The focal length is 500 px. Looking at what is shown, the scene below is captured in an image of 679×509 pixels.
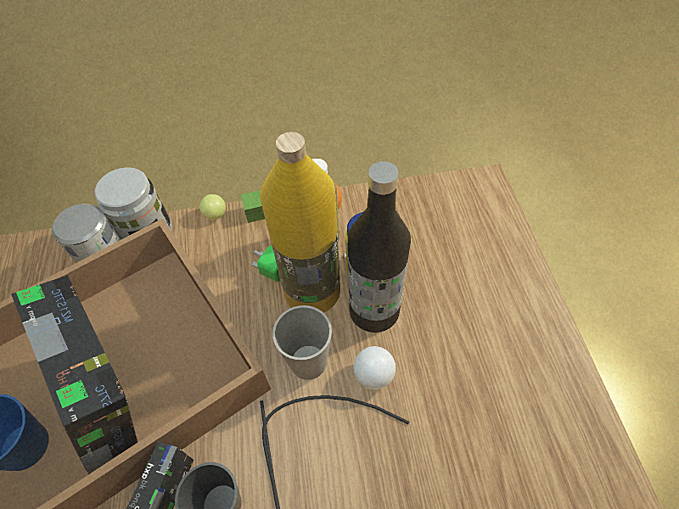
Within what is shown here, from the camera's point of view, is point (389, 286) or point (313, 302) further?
point (313, 302)

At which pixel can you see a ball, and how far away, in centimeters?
[212,207], 82.8 centimeters

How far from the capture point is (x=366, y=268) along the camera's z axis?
0.595 meters

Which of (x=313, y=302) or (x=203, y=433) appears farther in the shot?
(x=313, y=302)

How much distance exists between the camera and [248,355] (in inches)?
25.32

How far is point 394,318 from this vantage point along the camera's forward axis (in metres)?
0.723

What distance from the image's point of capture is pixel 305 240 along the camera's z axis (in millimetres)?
593

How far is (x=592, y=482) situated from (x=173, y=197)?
5.511ft

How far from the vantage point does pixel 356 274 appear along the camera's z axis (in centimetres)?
62.2

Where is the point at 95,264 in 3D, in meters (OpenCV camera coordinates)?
(-0.359, 0.014, 0.739)

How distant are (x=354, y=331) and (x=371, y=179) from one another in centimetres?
30.2

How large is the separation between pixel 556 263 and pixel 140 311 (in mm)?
1403

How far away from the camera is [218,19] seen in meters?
2.561

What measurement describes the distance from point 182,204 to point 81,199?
0.396 metres

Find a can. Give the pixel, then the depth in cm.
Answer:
(83, 231), 71.7 cm

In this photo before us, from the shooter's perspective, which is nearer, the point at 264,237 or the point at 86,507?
the point at 86,507

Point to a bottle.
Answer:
(302, 226)

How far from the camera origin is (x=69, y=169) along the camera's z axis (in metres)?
2.011

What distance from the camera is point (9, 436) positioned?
0.662 m

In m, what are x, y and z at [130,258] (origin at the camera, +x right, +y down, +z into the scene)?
(-0.322, 0.006, 0.773)
